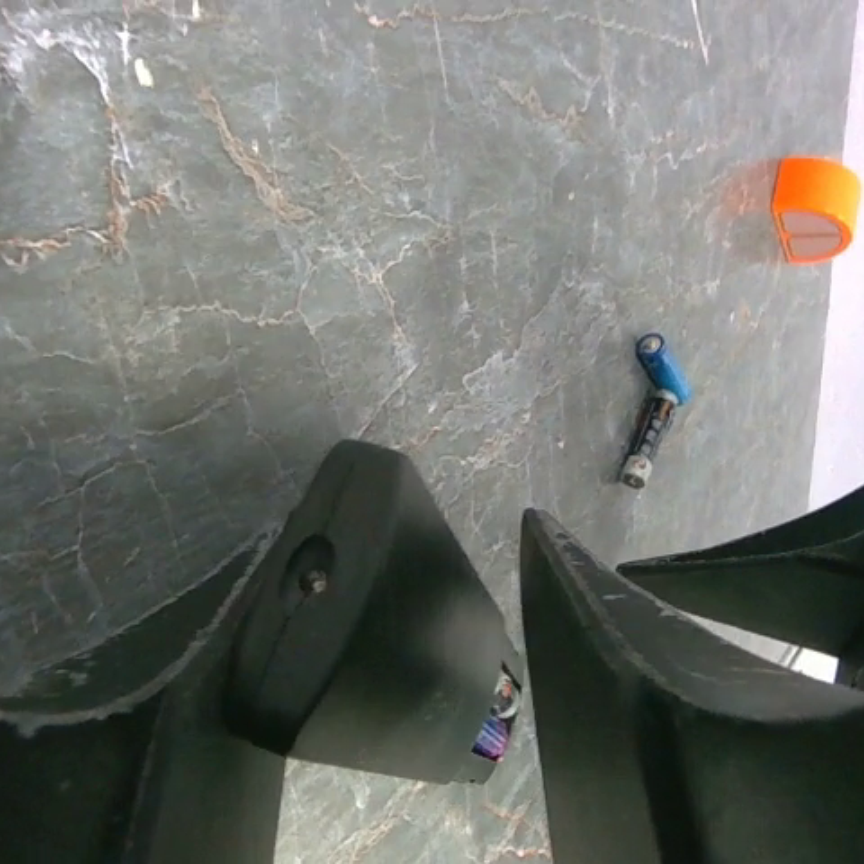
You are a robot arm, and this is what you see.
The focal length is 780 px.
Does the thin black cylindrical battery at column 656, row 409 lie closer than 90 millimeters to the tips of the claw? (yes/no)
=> no
